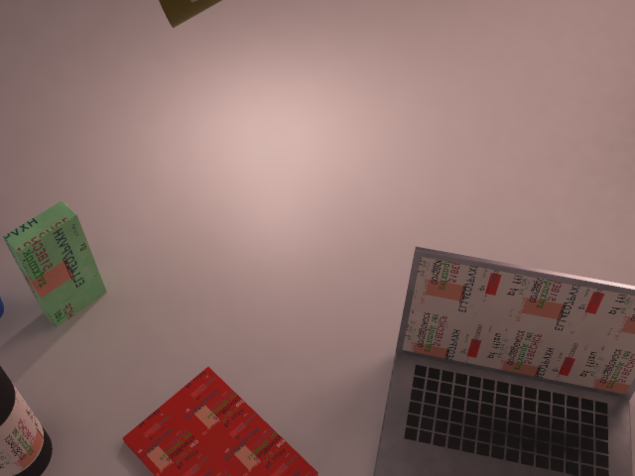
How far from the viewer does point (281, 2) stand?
1.577 meters

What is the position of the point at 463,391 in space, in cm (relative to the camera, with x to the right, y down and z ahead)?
(20.1, 21.0, 101.0)

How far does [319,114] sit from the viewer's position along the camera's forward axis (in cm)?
136.5

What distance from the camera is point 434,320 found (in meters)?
0.989

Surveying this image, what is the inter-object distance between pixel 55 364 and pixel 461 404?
0.571 meters

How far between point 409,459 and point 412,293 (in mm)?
215

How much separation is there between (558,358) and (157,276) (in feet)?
1.964

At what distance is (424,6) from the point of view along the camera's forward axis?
157.5 cm

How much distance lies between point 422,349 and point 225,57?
75.0 cm

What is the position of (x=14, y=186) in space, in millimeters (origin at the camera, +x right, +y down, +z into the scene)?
(-513, -87, 1247)

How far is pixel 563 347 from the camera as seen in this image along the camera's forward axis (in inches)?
38.18

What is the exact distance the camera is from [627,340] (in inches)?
36.91

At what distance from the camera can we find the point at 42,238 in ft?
3.119

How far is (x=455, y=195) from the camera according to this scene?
1246 mm

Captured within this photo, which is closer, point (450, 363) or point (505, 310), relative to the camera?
point (505, 310)

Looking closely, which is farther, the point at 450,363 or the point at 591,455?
the point at 450,363

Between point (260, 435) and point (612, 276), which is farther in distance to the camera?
point (612, 276)
